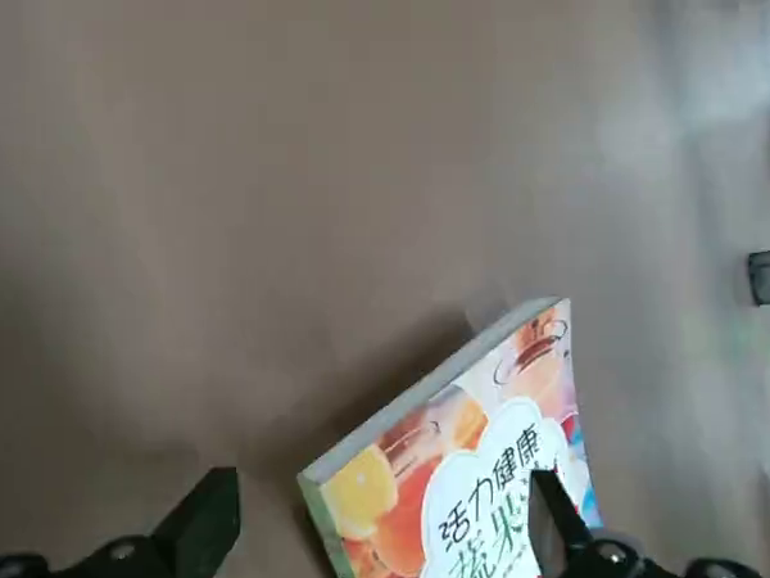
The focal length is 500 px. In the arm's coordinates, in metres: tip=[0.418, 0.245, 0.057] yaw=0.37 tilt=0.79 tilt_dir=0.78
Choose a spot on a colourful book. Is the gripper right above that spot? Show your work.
Colourful book: at (417, 500)
Where the gripper would land: (330, 466)
Error right in the image ≈ 0.043 m
Error up in the image ≈ -0.017 m
Image right, in the arm's axes = (cos(yaw), sin(yaw)) = (cos(0.37), sin(0.37)) = (0.932, 0.362)
Image up, in the arm's axes = (-sin(yaw), cos(yaw)) = (-0.362, 0.932)
Move = error right × image right + error up × image up = 0.043 × (0.932, 0.362) + (-0.017) × (-0.362, 0.932) = (0.046, 0.000) m
New position = tip + move = (0.418, 0.245) + (0.046, 0.000) = (0.464, 0.245) m
Length of the move = √(0.046² + 0.000²) = 0.046 m
Lined up (within 0.02 m)? 0.046 ≥ 0.02, so no
